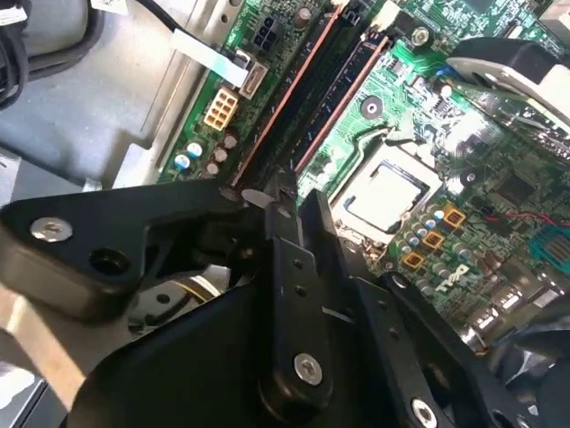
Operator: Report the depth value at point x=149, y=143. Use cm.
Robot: Approximately 20.9 centimetres.
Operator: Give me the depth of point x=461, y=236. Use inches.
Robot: Looks like 9.0 inches.
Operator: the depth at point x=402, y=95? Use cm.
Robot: That's 18.5 centimetres.
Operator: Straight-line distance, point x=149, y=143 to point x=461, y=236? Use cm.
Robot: Somewhere around 20.3 centimetres.
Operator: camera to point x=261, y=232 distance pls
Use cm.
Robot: The camera is 11.1 centimetres from point x=261, y=232.
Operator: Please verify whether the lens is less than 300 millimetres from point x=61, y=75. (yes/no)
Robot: Yes.
